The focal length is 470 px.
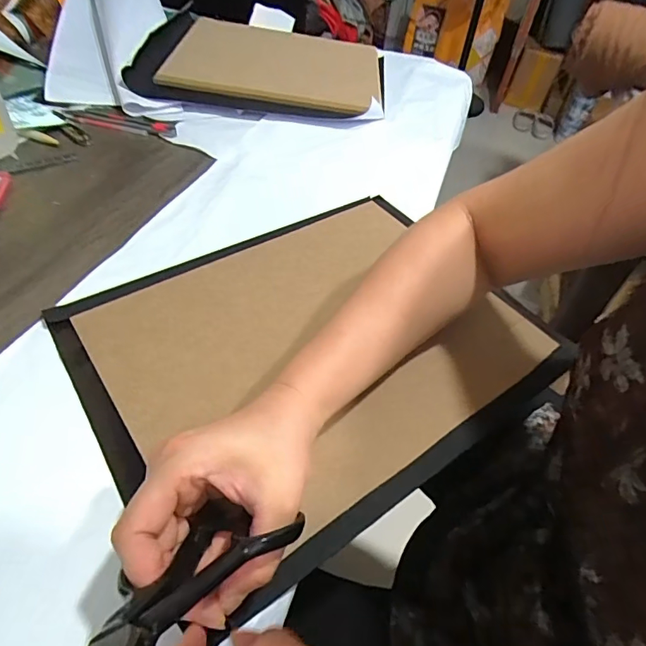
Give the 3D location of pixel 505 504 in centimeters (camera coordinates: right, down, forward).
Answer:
(17.6, 17.5, 45.5)

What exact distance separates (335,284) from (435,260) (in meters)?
0.116

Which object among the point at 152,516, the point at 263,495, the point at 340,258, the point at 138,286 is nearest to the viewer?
the point at 152,516

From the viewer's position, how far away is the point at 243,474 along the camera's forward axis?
0.245 metres

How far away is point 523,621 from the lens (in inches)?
14.11

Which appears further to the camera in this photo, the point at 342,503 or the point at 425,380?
the point at 425,380

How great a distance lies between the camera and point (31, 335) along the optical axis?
376 mm

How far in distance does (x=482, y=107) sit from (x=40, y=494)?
2.625 meters

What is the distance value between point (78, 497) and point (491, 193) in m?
0.356

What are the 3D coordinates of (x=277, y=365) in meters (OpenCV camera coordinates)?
(-0.036, 0.034, 0.377)

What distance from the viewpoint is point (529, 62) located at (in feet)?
7.013

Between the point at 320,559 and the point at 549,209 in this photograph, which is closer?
the point at 320,559

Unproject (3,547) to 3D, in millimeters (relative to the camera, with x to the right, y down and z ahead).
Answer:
(-184, 129, 272)

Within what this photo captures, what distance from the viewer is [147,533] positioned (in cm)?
21.7

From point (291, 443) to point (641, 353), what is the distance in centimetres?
19.1

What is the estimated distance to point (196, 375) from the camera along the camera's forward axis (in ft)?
1.177

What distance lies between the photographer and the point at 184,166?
1.865 feet

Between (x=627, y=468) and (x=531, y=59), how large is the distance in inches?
94.81

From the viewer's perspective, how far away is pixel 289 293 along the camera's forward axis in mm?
431

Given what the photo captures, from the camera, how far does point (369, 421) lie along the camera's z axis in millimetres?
346

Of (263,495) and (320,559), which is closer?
(263,495)

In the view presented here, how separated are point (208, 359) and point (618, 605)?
294mm

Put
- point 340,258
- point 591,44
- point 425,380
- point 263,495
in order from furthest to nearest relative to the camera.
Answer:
point 591,44 → point 340,258 → point 425,380 → point 263,495
